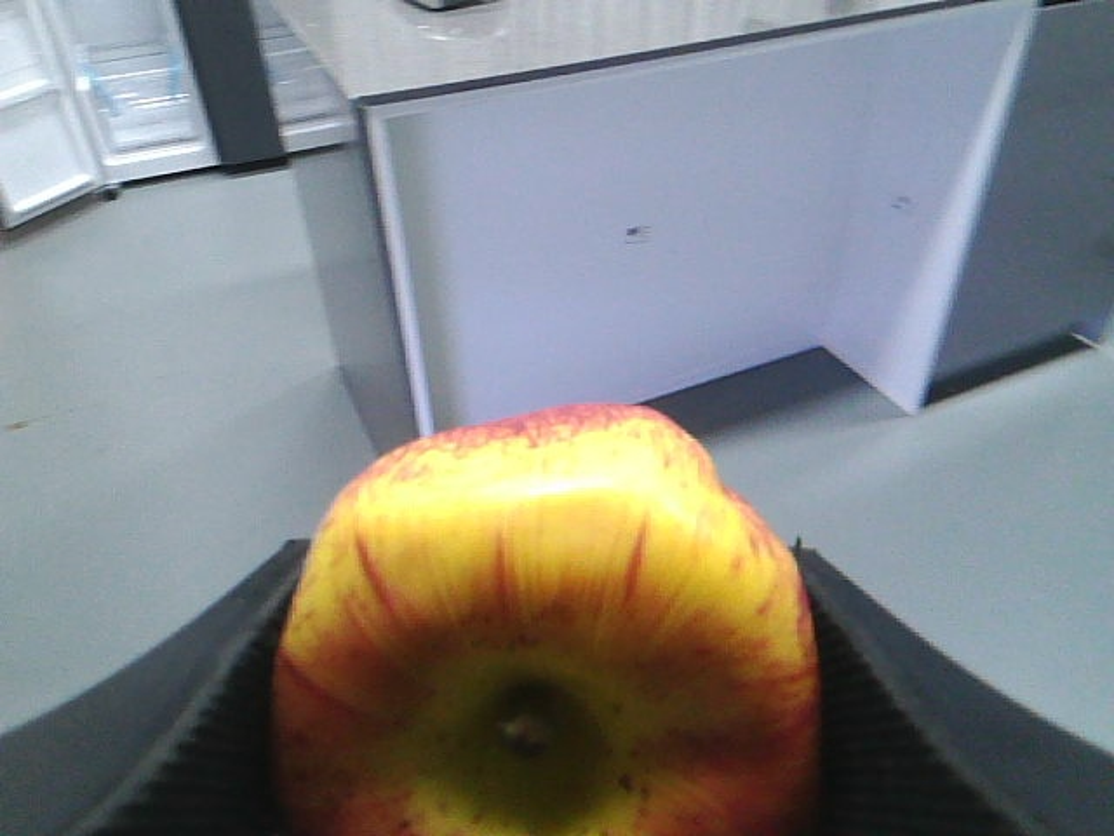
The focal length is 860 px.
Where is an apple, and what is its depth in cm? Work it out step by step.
Pixel: (547, 634)
Edge pixels: (288, 620), (810, 620)
Size in pixels = 810 - 288 = 522 px
Real size ≈ 5.9 cm
Distance = focal length × real size / size in pixels = 860 × 5.9 / 522 = 9.7 cm
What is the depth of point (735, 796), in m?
0.094
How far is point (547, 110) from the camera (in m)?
1.522
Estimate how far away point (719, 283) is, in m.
1.936
